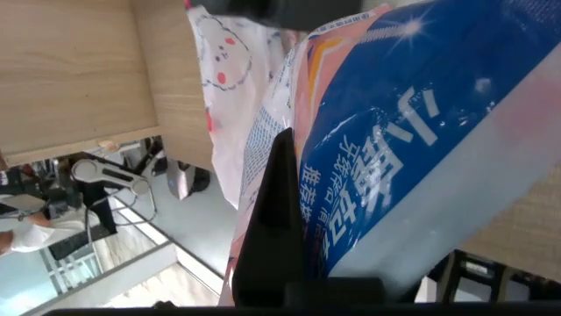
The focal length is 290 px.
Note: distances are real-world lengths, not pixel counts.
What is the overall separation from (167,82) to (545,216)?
531mm

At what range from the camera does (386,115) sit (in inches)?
2.59

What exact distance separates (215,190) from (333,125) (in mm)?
2008

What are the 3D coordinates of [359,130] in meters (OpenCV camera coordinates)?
(0.019, -0.006, 0.070)

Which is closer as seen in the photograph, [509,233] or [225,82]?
[509,233]

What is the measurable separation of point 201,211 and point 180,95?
186.1 cm

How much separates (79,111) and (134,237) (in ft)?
10.59

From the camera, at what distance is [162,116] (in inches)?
22.52

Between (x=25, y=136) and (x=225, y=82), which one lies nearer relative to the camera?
(x=225, y=82)

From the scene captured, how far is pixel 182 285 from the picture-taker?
2760mm

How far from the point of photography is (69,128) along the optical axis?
503 millimetres

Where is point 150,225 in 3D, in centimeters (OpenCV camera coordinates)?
(-134.3, 72.9, 295.7)

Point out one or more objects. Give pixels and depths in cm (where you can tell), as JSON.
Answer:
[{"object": "bag", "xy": [230, 71], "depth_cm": 27.9}, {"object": "packet", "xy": [412, 150]}]

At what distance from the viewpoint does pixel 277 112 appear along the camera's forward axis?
0.12 m

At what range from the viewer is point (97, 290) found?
97.23 inches

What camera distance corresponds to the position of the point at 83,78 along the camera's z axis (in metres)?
0.50

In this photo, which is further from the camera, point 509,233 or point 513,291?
point 513,291

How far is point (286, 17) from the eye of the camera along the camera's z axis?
189 mm
